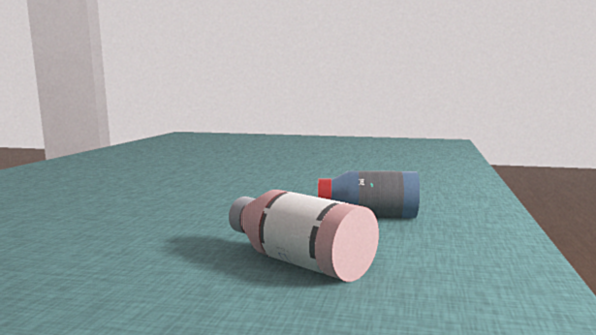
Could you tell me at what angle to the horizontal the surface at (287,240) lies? 90 degrees
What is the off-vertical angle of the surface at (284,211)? 44 degrees
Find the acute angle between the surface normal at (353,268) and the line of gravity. 90 degrees
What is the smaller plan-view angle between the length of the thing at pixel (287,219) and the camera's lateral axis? 43 degrees
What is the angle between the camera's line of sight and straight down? 80 degrees
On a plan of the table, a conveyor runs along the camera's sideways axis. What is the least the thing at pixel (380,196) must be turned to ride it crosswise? 86 degrees
